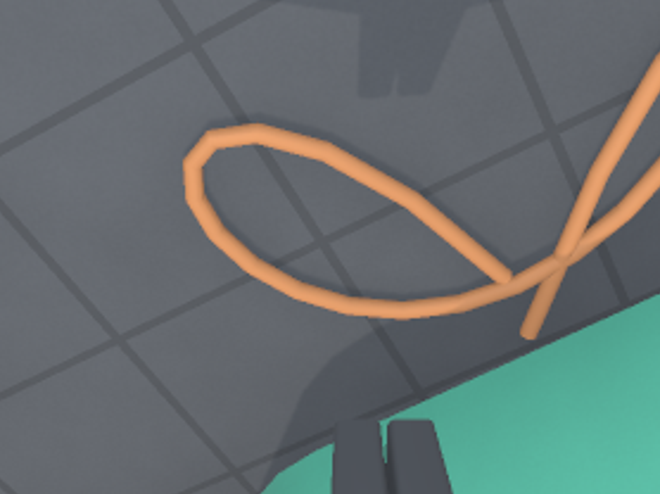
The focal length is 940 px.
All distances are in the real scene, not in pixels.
The estimated distance from the spot at 269,447 to the spot at 245,127 is 7.9 cm.
The spot at 656,274 appears at a camera distance of 18.6 cm.
In this photo, of the spot at 530,112 and the spot at 269,447, the more distant one is the spot at 269,447.
In this image, the depth of the spot at 333,191 is roughly 16.8 cm.
